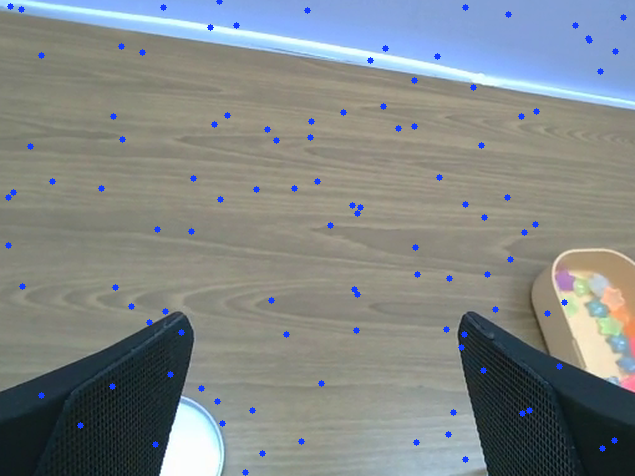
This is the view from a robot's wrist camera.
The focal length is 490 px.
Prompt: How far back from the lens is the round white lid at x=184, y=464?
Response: Roughly 32.2 cm

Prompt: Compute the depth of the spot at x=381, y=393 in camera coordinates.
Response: Roughly 37.2 cm

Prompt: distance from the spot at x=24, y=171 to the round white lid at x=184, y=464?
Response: Roughly 28.4 cm

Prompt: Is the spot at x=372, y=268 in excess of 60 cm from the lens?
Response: Nope

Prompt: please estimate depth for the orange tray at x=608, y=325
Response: Roughly 42.9 cm

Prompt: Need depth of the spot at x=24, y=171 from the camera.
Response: Roughly 42.9 cm

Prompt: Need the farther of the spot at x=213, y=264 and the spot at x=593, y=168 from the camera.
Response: The spot at x=593, y=168

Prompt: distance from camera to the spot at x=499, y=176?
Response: Roughly 51.9 cm

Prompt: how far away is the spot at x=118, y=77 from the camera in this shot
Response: Roughly 50.6 cm

